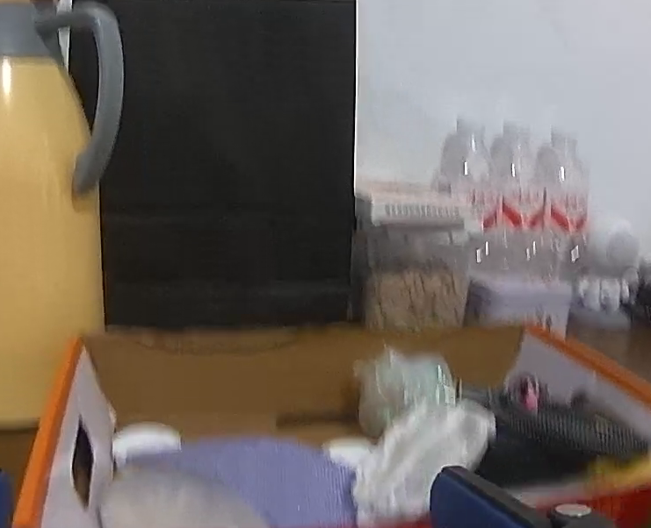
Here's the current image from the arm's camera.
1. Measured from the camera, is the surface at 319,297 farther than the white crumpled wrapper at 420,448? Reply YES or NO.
YES
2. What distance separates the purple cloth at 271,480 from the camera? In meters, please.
0.321 meters
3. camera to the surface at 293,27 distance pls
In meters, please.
0.555 meters
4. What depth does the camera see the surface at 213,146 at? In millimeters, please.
563 millimeters
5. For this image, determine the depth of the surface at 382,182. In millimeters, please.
702 millimeters
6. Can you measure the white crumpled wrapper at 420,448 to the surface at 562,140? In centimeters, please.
56.1 centimeters
